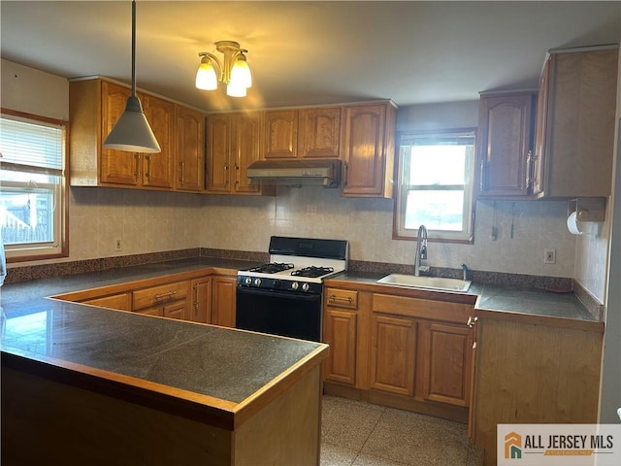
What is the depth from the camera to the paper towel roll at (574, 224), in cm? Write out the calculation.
Edges: (573, 211), (578, 234)
Actual span across the view: about 13.4 cm
Span in the image = sqrt((578 - 573)^2 + (234 - 211)^2) = 24 px
Focal length: about 430 px
Distance from the camera = focal length * actual span / span in the image = 430 * 13.4 / 24 = 240.1 cm
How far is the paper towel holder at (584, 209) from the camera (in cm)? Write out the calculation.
Edges: (567, 209), (605, 209)
Actual span across the view: about 20.0 cm
Span in the image = 605 - 567 = 38 px
Distance from the camera = focal length * actual span / span in the image = 430 * 20.0 / 38 = 226.3 cm
